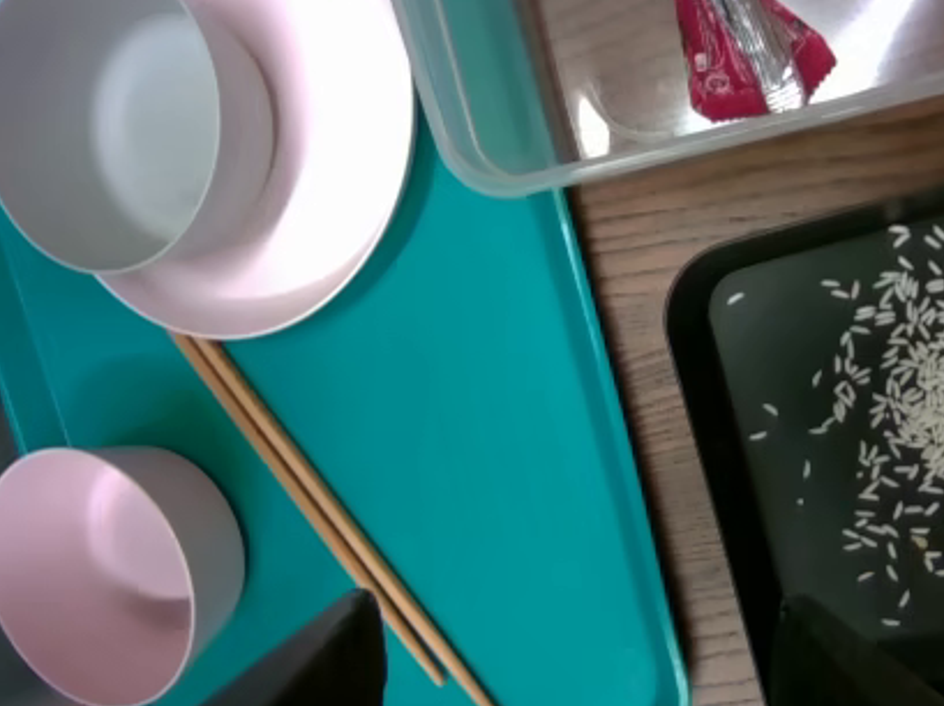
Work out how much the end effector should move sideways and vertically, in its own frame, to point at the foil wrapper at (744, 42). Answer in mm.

Right by 52 millimetres; up by 64 millimetres

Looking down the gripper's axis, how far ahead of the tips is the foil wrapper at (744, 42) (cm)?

18.5 centimetres

